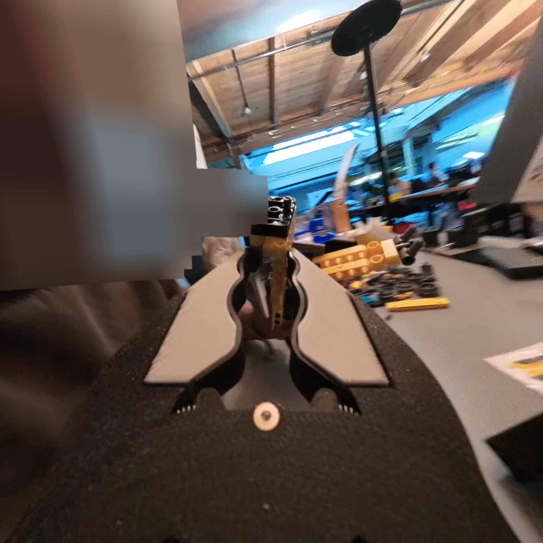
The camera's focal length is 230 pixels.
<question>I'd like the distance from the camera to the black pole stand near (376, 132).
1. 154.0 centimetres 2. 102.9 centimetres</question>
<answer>1</answer>
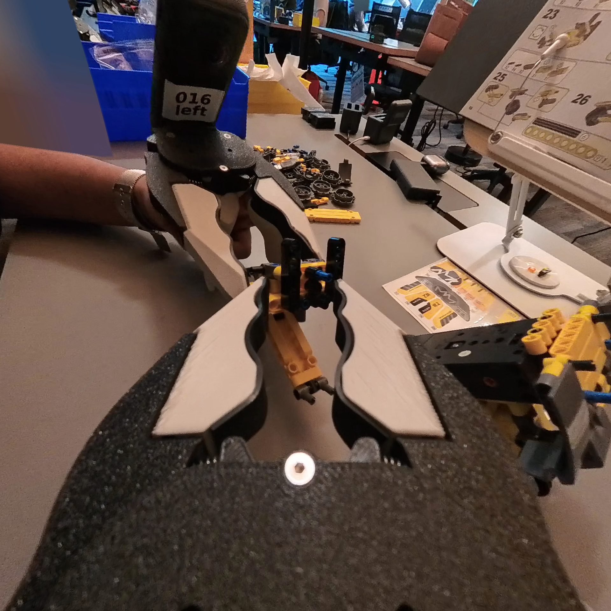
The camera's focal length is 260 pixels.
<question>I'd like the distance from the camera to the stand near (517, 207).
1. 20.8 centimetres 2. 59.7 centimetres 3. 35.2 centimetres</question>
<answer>3</answer>
